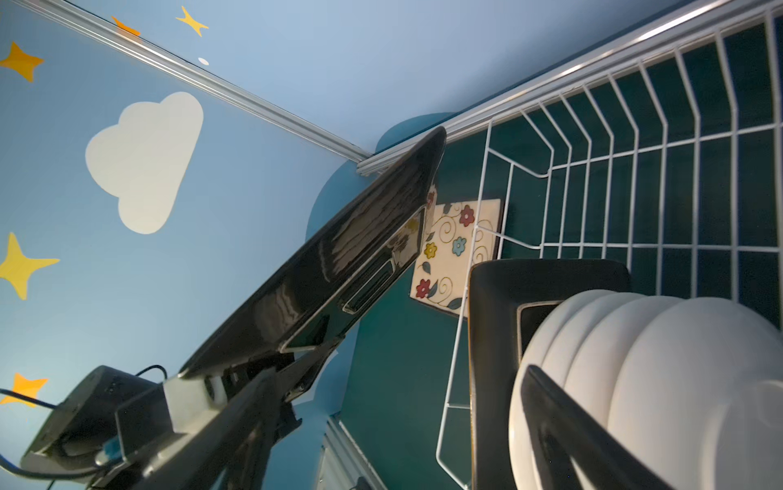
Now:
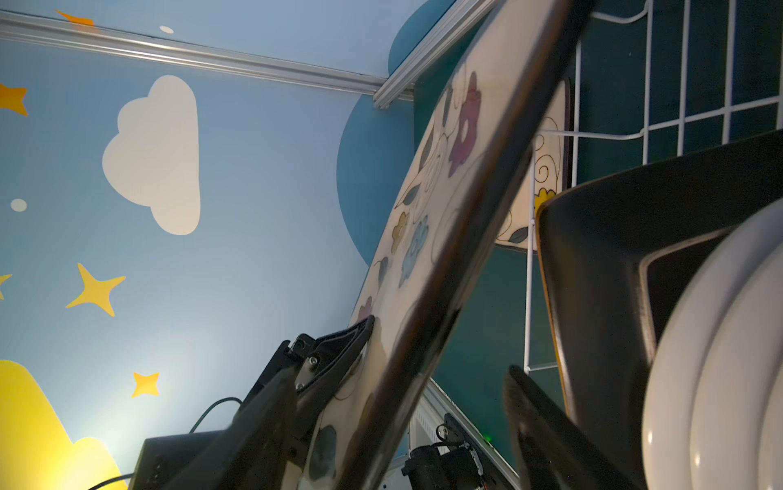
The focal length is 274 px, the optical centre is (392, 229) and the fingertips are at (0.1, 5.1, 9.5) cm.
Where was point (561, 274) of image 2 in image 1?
[478, 311]
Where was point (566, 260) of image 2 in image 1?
[482, 300]
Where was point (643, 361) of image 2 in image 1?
[514, 370]
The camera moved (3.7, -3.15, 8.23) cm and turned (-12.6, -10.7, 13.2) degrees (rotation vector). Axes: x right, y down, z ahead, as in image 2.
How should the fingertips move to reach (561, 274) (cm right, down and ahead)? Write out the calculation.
Match in image 1: (478, 311)
Lens distortion: small, but non-square pixels can throw off triangulation
Depth by eye ≈ 13.4 cm
Right of the camera = (x − centre x) × depth / focal length = (561 − 392) × 13.4 / 274 = 8.3 cm
Down from the camera = (y − centre y) × depth / focal length = (274 − 229) × 13.4 / 274 = 2.2 cm
From the fingertips = (right, down, depth) − fingertips = (8.3, 2.2, 13.4) − (0.1, 5.1, 9.5) = (8.2, -2.9, 3.9) cm
Would the fingertips close on that exact spot? no
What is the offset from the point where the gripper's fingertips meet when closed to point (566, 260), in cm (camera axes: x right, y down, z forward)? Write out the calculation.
Match in image 1: (482, 300)
Lens distortion: small, but non-square pixels can throw off triangulation
Depth by eye ≈ 13.2 cm
Right of the camera = (x − centre x) × depth / focal length = (566 − 392) × 13.2 / 274 = 8.4 cm
Down from the camera = (y − centre y) × depth / focal length = (260 − 229) × 13.2 / 274 = 1.5 cm
From the fingertips = (right, down, depth) − fingertips = (8.4, 1.5, 13.2) − (0.1, 5.1, 9.5) = (8.3, -3.6, 3.7) cm
Would the fingertips close on that exact spot? no
